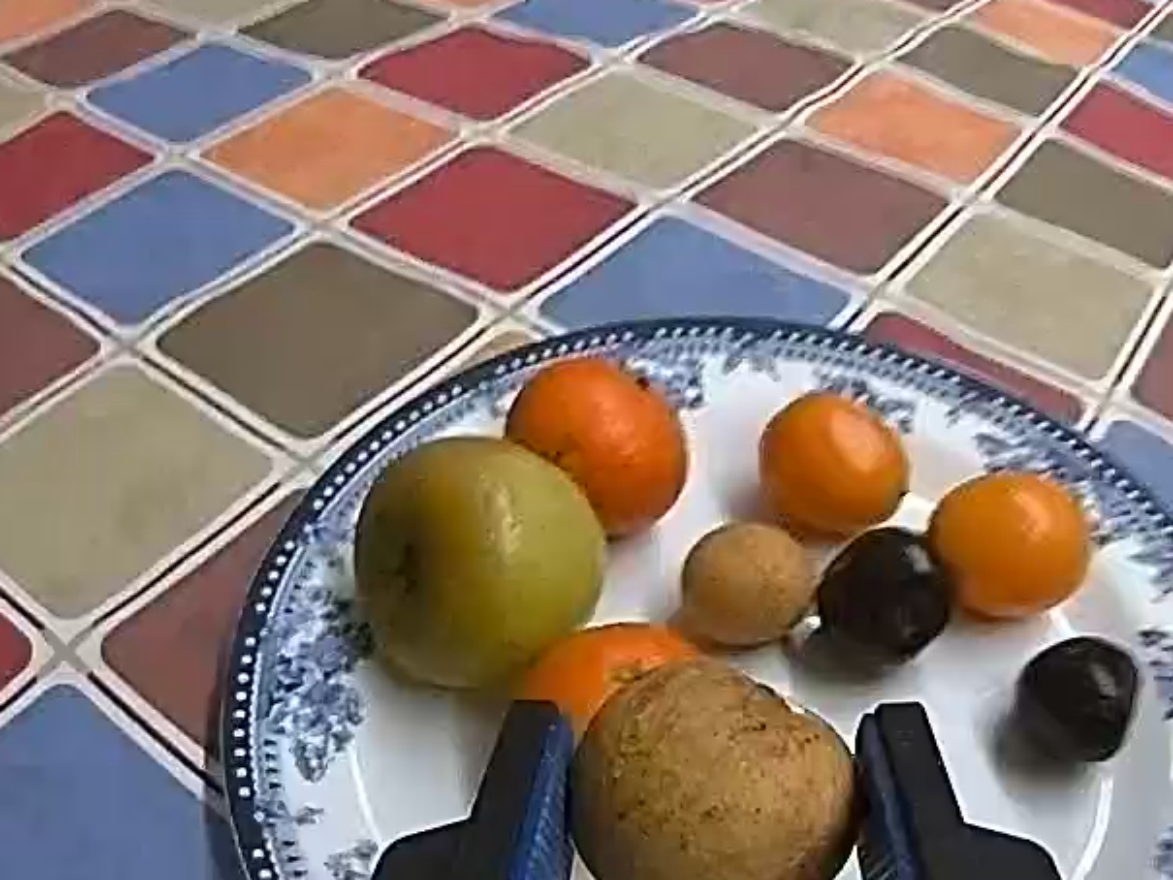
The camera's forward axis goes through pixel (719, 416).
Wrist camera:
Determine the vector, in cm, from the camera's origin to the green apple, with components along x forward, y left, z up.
20.9, 4.2, -2.2
